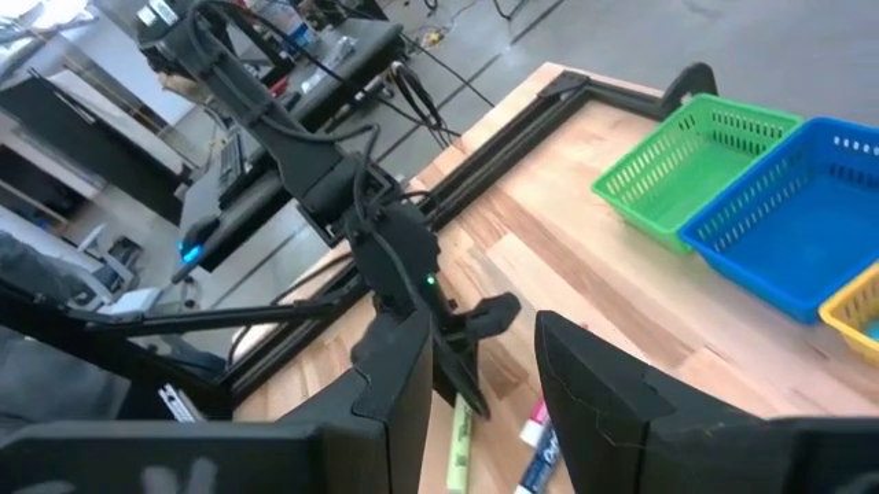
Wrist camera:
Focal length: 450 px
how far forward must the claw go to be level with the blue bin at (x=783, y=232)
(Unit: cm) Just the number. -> 26.7
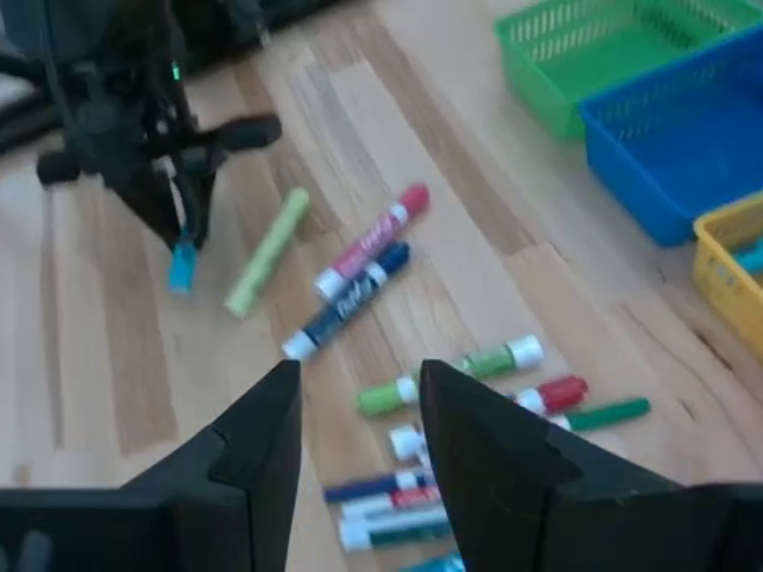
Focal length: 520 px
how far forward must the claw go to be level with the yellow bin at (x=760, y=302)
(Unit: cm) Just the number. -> 15.4
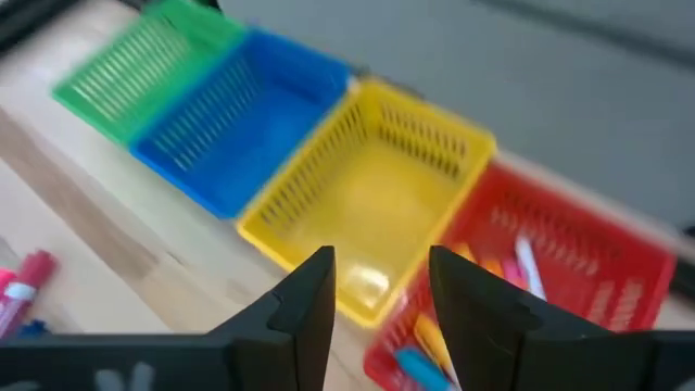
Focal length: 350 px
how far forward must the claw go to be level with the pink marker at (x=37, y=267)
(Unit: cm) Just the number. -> 14.8
